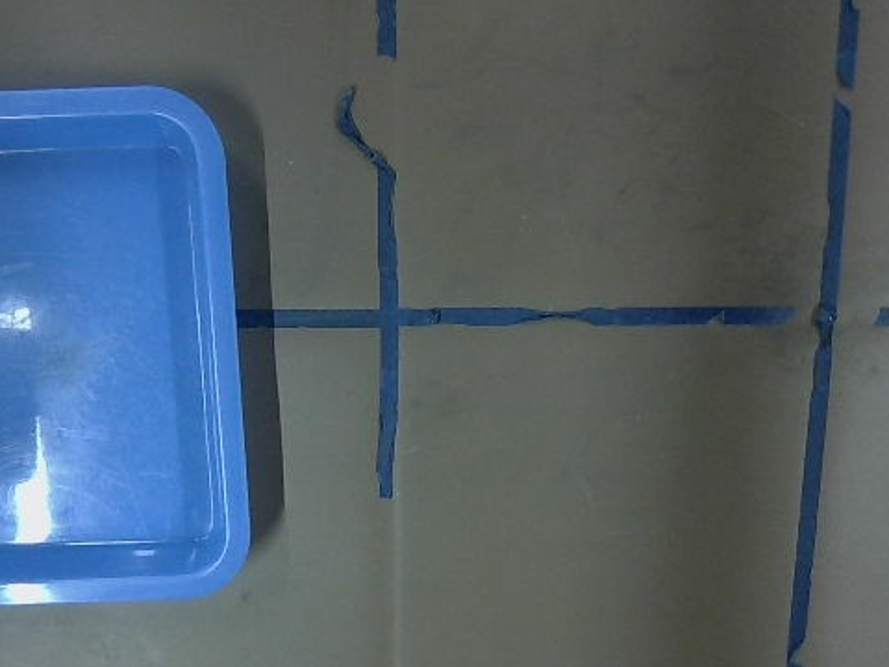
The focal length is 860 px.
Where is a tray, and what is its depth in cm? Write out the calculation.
Location: (36, 239)
Endpoints: (3, 93), (21, 602)
Size in the image = sqrt((21 - 3)**2 + (602 - 93)**2) = 509 px
Real size ~ 26.2 cm
Distance = focal length * real size / size in the image = 860 * 26.2 / 509 = 44.3 cm
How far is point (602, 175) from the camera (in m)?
0.452
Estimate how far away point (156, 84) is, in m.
0.444
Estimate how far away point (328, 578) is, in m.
0.493
